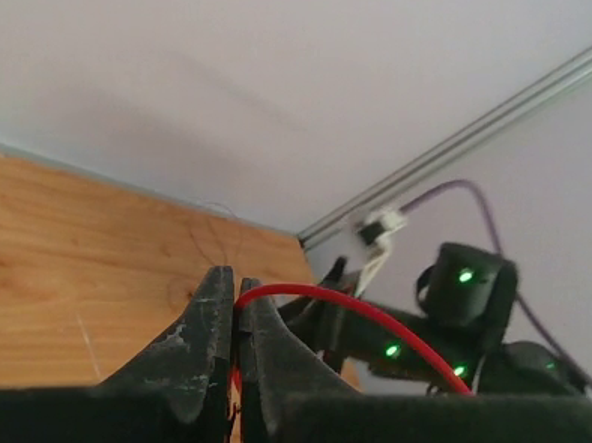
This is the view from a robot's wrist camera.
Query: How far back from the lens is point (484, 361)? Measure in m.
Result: ~0.502 m.
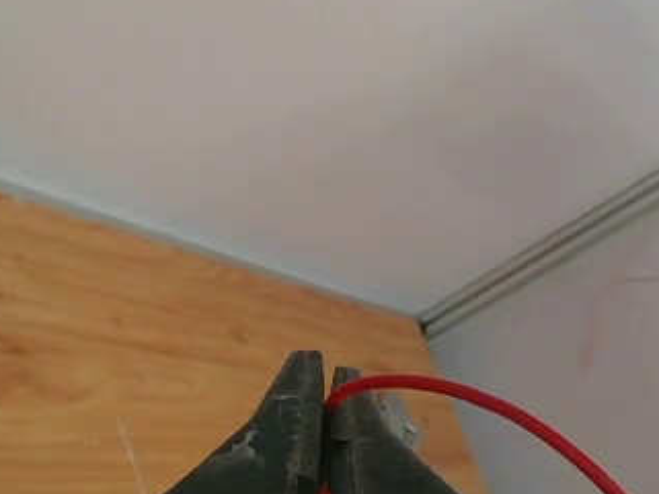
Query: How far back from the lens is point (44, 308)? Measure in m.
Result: ~0.585 m.
